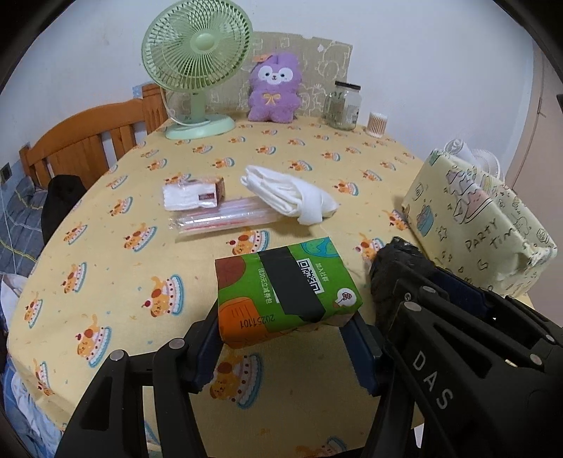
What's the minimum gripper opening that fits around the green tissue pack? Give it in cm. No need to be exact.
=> 7 cm
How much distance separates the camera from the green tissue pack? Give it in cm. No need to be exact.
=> 10 cm
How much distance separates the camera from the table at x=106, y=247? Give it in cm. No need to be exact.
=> 17 cm
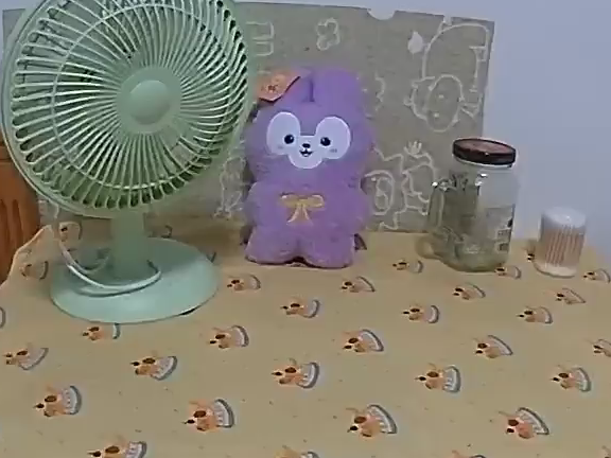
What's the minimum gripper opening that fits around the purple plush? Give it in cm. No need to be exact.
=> 13 cm
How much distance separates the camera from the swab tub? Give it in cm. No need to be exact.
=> 72 cm
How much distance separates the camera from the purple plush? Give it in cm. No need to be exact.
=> 69 cm
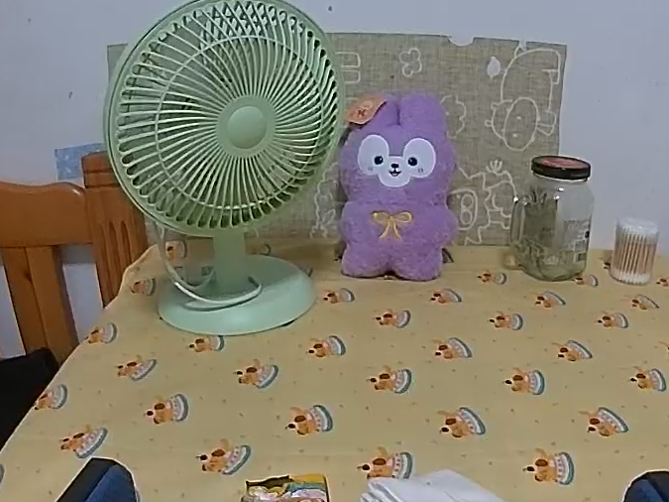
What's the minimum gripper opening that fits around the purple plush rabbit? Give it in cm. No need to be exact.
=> 13 cm
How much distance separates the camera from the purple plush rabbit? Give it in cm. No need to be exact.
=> 69 cm
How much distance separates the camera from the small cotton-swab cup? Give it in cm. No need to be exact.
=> 71 cm
